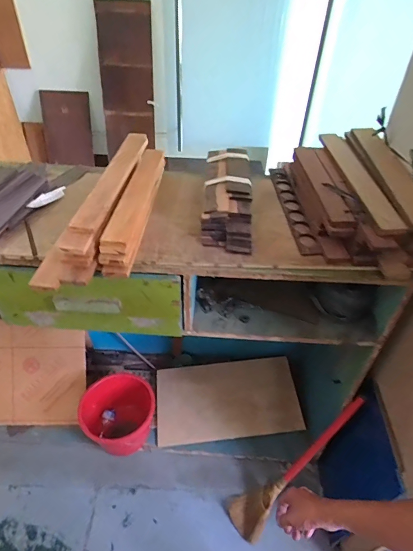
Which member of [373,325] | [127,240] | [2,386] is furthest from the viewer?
[2,386]

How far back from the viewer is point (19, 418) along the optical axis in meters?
1.498

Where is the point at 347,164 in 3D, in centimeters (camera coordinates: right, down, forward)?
(36.4, -28.7, 94.1)

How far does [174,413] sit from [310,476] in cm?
59.6

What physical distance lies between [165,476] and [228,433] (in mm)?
294

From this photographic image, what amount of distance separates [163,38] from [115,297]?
2147 mm

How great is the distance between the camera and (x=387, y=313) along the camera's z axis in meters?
0.919

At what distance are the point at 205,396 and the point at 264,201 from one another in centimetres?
97.1

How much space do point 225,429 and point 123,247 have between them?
3.534 ft

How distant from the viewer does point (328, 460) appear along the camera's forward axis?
1414 millimetres

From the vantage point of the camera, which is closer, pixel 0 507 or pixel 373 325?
pixel 373 325

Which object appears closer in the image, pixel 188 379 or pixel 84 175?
pixel 84 175

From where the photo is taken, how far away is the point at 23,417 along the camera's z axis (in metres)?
1.501

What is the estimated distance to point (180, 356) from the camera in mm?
1775

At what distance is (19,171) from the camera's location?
0.897 meters

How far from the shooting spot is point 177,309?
0.871 m

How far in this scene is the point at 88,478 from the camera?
1.418m

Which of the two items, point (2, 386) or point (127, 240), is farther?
point (2, 386)

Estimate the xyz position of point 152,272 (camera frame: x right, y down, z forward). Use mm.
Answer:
(-118, -6, 802)

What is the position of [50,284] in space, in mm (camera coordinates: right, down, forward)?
(-307, 18, 718)

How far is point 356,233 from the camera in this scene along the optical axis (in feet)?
2.567

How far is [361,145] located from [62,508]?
62.67 inches

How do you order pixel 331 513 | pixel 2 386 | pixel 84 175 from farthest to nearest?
pixel 2 386 > pixel 84 175 > pixel 331 513
